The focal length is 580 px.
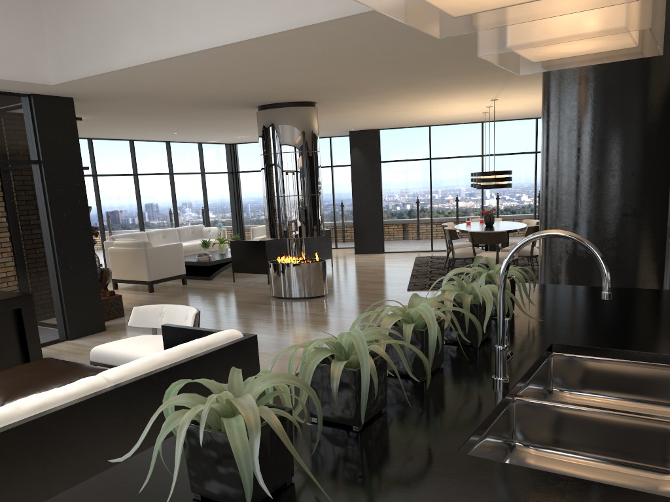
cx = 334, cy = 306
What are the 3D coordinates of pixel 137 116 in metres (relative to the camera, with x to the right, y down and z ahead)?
(-2.87, -2.77, 8.39)

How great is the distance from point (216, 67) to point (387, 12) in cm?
433

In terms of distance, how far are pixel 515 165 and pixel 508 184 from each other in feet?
12.8

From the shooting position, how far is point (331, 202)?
47.3 ft

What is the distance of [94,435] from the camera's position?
2620 millimetres

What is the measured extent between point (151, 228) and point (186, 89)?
6661 mm

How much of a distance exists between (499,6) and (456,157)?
11370 millimetres

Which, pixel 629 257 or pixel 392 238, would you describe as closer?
pixel 629 257

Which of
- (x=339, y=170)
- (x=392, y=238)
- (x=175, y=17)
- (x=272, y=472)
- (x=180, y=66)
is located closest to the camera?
(x=272, y=472)

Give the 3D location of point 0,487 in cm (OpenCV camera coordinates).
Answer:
(-132, 71, 228)

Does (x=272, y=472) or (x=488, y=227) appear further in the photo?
(x=488, y=227)

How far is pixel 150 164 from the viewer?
12.5m

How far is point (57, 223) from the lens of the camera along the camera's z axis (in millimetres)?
6497

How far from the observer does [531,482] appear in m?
1.07

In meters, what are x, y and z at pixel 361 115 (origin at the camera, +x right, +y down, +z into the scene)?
(0.45, -3.26, 9.86)

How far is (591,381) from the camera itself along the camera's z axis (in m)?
1.89

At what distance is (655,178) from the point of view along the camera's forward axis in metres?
3.66

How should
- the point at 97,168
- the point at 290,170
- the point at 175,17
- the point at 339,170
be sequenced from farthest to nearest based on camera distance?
the point at 339,170 > the point at 97,168 > the point at 290,170 > the point at 175,17

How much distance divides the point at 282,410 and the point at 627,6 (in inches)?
65.3

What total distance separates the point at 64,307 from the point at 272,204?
10.2 ft

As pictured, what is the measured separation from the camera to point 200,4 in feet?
15.0

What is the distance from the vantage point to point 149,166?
12.5 m
